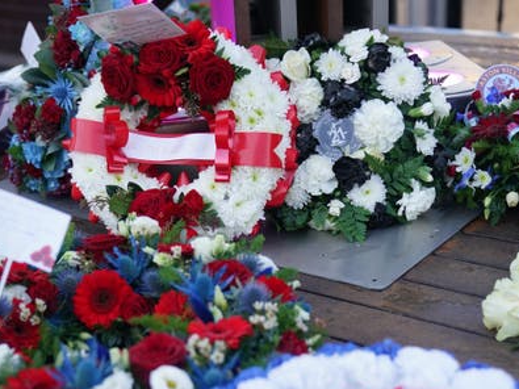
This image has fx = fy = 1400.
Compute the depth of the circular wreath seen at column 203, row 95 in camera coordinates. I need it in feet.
In this image, the depth of the circular wreath seen at column 203, row 95 is roughly 6.8 ft.
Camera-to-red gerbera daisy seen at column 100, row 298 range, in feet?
Judging by eye, the red gerbera daisy seen at column 100, row 298 is 5.8 ft from the camera.
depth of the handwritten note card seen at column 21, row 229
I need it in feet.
Along the camera's viewing axis, the handwritten note card seen at column 21, row 229 is 5.3 ft out.
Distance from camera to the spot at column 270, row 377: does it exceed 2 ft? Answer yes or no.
yes
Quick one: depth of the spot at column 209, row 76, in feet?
From where the picture was taken, the spot at column 209, row 76 is about 6.7 ft away.
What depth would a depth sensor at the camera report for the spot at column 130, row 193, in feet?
From where the picture was taken, the spot at column 130, row 193 is about 7.1 ft away.
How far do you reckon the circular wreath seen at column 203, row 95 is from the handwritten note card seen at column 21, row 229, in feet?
distance from the circular wreath seen at column 203, row 95 to the handwritten note card seen at column 21, row 229 is roughly 1.8 ft
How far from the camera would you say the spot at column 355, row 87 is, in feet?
Looking through the camera, the spot at column 355, row 87 is about 7.3 ft away.
